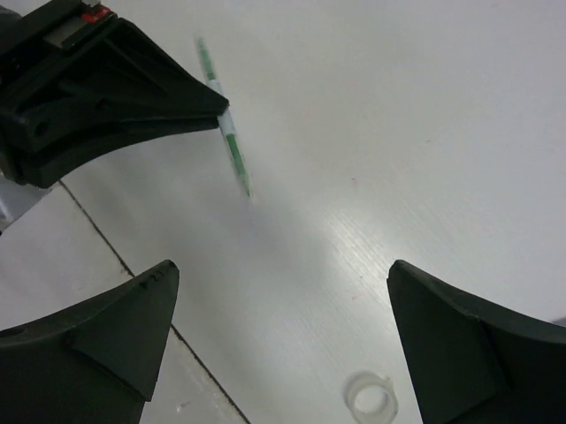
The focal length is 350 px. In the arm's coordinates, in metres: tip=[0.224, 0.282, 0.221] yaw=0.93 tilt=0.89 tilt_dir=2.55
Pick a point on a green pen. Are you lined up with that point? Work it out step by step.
Green pen: at (225, 121)
Spot straight below the gripper: (298, 245)
Gap right in the picture: about -0.043 m
Gap up in the picture: about 0.089 m
Picture right, in the arm's axes = (cos(yaw), sin(yaw)) = (cos(0.93), sin(0.93)) = (0.598, 0.802)
Picture up, in the arm's axes = (-sin(yaw), cos(yaw)) = (-0.802, 0.598)
Move = gap right * picture right + gap up * picture up = -0.043 * (0.598, 0.802) + 0.089 * (-0.802, 0.598) = (-0.097, 0.019) m
Target = tip + move = (0.224, 0.282) + (-0.097, 0.019) = (0.127, 0.301) m
Length of the move = sqrt((-0.097)^2 + 0.019^2) = 0.099 m
Lined up (within 0.02 m)? 0.099 >= 0.02, so no
